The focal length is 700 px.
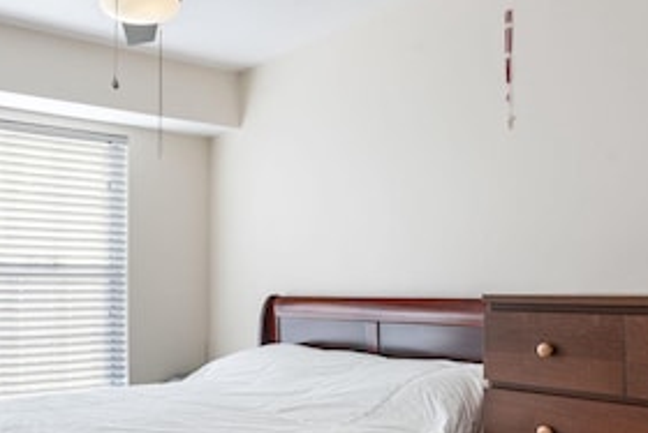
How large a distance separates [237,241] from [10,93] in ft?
5.10

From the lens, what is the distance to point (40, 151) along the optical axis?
146 inches

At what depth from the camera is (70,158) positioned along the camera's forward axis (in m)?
3.82

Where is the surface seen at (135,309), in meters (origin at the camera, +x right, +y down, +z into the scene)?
(-1.12, 0.55, 3.97)

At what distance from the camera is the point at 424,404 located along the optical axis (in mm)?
2407

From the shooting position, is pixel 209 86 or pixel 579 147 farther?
pixel 209 86

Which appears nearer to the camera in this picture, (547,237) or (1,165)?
(547,237)

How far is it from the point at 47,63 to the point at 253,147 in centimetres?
126

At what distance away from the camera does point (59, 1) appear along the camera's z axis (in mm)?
3067

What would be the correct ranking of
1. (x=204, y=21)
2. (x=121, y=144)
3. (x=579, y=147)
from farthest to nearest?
1. (x=121, y=144)
2. (x=204, y=21)
3. (x=579, y=147)

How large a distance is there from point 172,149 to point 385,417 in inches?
96.1

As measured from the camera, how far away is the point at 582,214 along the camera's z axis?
273cm

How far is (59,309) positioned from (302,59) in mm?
1899

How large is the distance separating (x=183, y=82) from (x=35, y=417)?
2265 millimetres

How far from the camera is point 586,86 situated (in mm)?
2778

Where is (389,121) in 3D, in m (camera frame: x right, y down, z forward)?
(0.28, -0.42, 3.42)

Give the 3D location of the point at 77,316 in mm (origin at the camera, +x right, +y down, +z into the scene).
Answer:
(-1401, 561, 3762)

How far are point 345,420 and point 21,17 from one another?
92.8 inches

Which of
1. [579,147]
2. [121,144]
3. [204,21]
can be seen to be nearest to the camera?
[579,147]

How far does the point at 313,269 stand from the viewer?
3.71 metres

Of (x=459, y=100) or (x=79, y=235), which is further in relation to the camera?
(x=79, y=235)

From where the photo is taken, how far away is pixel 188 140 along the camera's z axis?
4.35 m

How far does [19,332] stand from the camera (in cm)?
351
